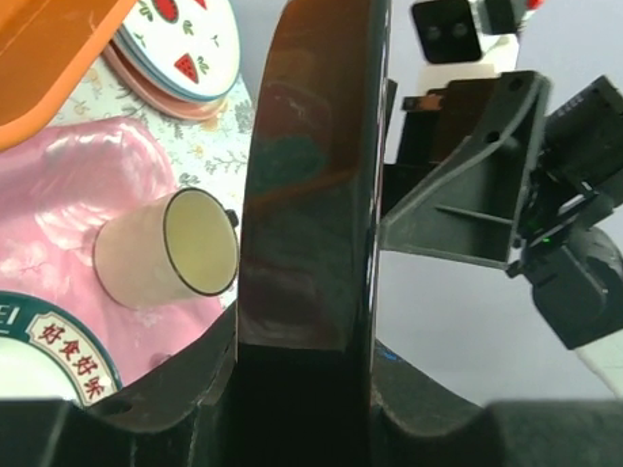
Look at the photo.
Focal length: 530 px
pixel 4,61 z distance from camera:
31 centimetres
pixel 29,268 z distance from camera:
37 centimetres
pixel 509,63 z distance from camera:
31 centimetres
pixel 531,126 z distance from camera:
27 centimetres
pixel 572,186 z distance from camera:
34 centimetres
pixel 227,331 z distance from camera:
11 centimetres
